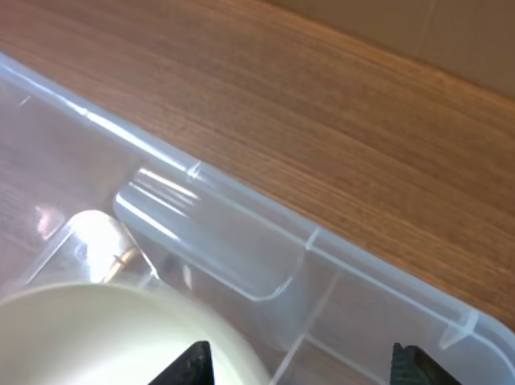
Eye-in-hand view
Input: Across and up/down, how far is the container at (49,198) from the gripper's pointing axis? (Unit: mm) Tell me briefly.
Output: You'd move 187 mm left and 48 mm down.
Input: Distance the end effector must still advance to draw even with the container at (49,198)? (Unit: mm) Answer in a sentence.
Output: The along-axis distance from the fingertips to the container at (49,198) works out to 200 mm.
